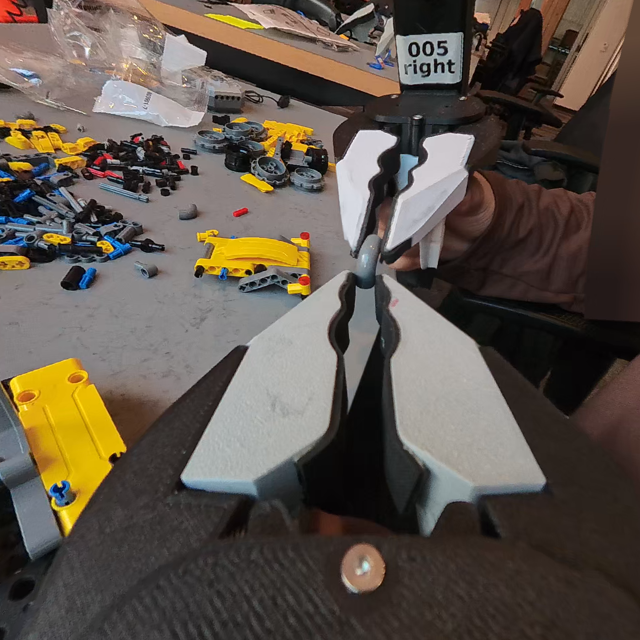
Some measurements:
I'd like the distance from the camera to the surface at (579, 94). It's roughly 4434mm from the lens.
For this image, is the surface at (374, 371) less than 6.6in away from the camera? No
